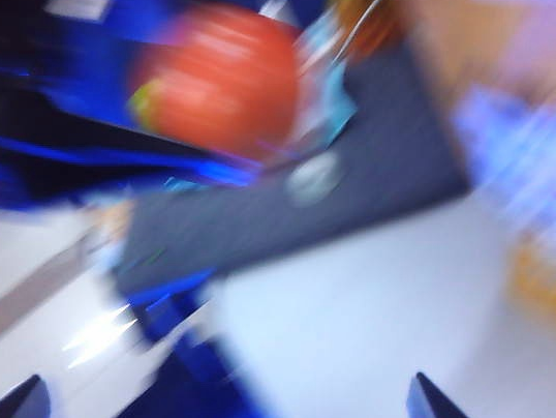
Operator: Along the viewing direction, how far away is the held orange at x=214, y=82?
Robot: Roughly 17.4 centimetres
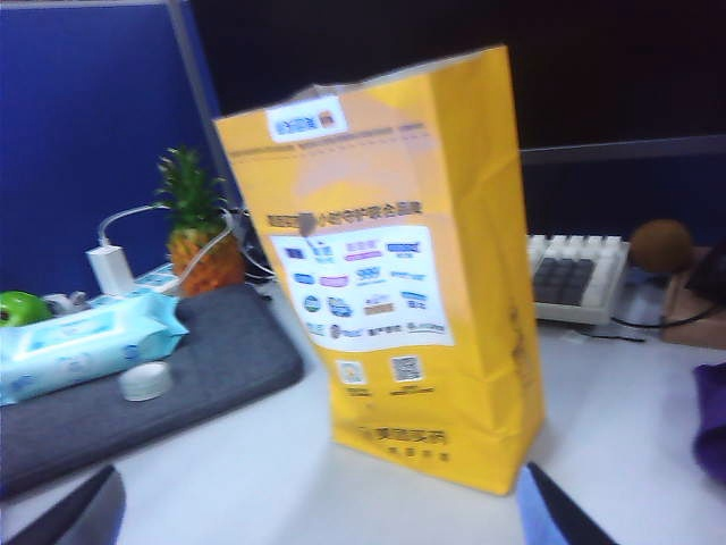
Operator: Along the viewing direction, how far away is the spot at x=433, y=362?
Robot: Roughly 33.5 centimetres
